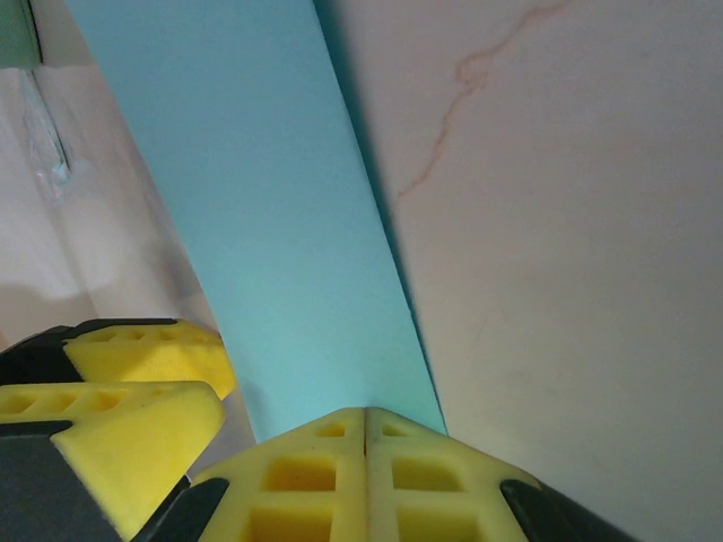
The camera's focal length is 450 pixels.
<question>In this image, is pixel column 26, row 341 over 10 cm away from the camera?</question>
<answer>yes</answer>
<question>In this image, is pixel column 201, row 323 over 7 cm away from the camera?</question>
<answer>yes</answer>
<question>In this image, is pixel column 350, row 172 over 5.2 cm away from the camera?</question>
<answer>yes</answer>
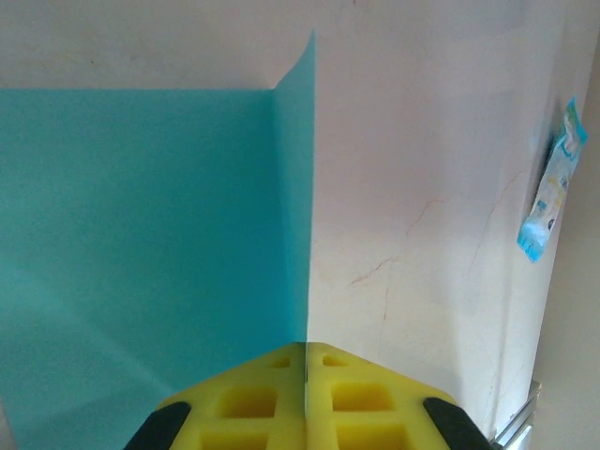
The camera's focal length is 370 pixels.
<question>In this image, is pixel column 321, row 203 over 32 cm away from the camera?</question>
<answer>no</answer>
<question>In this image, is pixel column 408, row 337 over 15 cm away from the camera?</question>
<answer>yes</answer>
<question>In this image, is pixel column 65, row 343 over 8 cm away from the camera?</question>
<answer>yes</answer>
